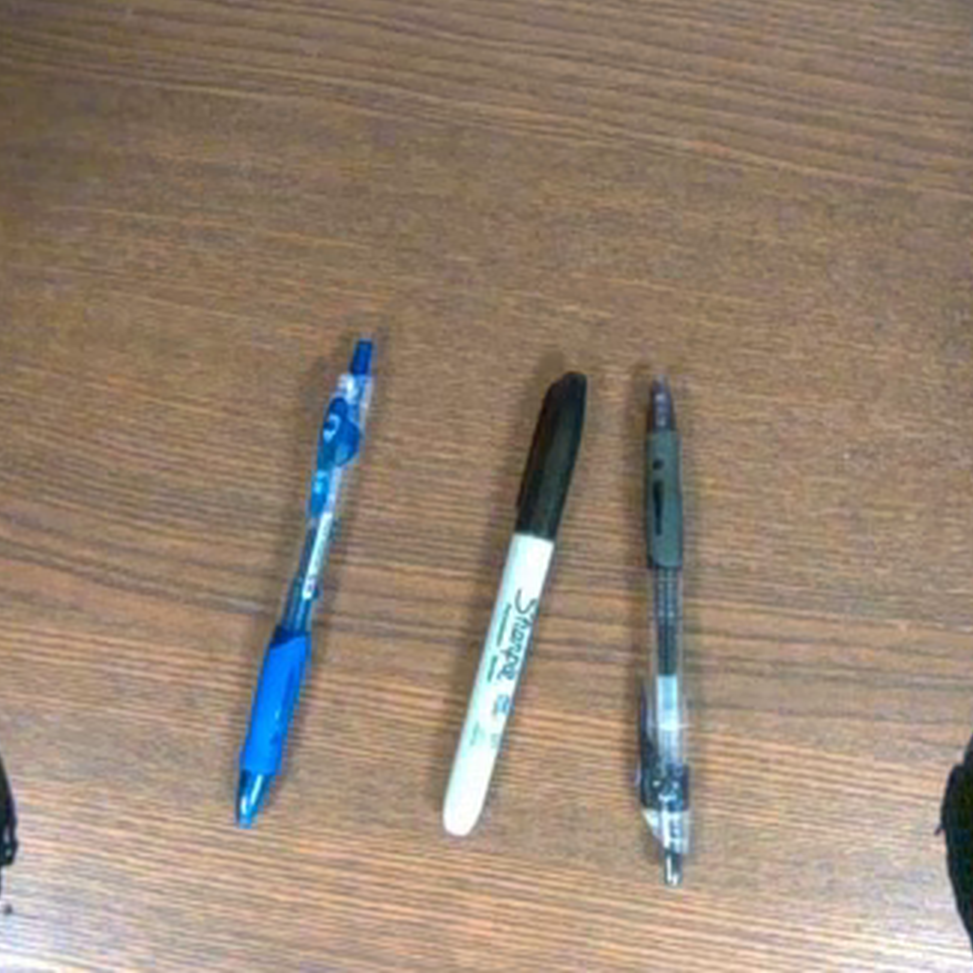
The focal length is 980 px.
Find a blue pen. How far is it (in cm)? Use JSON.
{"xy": [288, 657], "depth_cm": 27.7}
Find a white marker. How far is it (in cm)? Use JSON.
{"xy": [561, 420], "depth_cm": 28.8}
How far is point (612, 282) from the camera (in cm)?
30.5
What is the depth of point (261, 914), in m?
0.276
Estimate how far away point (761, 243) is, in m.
0.307
